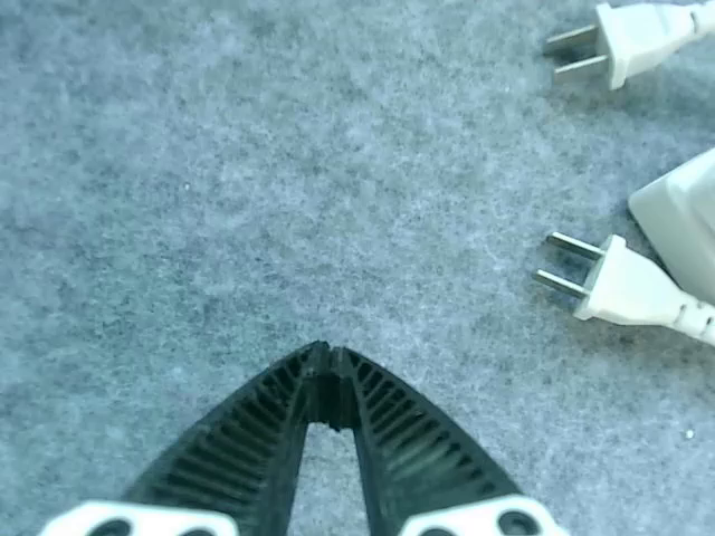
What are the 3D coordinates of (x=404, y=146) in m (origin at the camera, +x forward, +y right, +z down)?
(0.173, 0.011, -0.042)

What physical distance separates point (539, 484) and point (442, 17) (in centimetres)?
16.4

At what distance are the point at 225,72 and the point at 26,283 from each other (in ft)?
0.303

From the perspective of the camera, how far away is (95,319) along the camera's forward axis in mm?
158

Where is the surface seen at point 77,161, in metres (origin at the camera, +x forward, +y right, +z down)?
(0.162, -0.094, -0.035)

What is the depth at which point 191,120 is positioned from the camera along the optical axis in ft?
0.549

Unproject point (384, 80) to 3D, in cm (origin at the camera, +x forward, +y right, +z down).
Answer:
(17.5, 0.5, -6.5)

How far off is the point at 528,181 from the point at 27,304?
168 mm

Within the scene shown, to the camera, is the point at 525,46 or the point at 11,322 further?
the point at 525,46

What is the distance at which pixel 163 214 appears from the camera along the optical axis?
0.536ft

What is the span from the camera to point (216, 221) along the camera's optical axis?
165mm

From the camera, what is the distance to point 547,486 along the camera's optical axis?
0.167 metres

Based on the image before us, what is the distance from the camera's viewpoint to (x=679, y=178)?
0.163m

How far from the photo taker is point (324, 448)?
166 millimetres

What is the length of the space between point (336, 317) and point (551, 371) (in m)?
0.075

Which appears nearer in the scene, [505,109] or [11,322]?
[11,322]

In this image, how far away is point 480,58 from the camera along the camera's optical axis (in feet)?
0.591

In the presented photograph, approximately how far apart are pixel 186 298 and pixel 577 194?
13.7 centimetres

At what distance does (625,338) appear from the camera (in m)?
0.174

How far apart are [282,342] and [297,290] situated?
17 mm
